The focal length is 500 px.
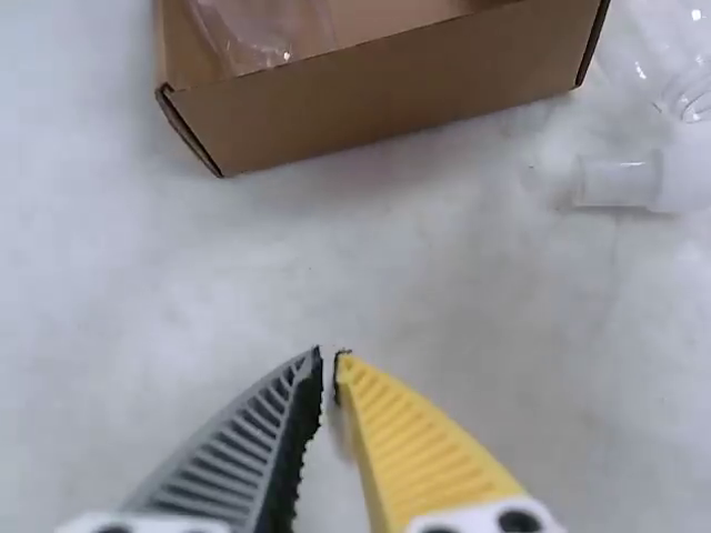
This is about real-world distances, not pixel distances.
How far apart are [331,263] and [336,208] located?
0.98 inches

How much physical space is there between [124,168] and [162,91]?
0.233 feet

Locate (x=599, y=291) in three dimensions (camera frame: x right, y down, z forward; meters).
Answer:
(0.084, 0.008, 0.173)

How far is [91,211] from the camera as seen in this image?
0.22m

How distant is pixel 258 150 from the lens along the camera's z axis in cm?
20.6

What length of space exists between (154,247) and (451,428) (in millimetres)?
156

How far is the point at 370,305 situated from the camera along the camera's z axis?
18.4 centimetres

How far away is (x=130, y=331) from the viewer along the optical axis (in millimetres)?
195

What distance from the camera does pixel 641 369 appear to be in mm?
161

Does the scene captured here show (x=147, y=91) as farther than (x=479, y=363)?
Yes

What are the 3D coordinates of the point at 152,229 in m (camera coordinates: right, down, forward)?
(-0.087, -0.017, 0.214)

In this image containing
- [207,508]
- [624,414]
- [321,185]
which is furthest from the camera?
[321,185]

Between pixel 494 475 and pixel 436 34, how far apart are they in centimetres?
13.9

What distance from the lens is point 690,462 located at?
14.8cm

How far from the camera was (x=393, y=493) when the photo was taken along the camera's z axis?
8.6 centimetres

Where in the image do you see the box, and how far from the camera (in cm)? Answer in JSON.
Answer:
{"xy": [378, 94], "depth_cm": 18.8}

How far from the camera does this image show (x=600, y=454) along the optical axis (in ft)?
0.50

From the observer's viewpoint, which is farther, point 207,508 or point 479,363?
point 479,363
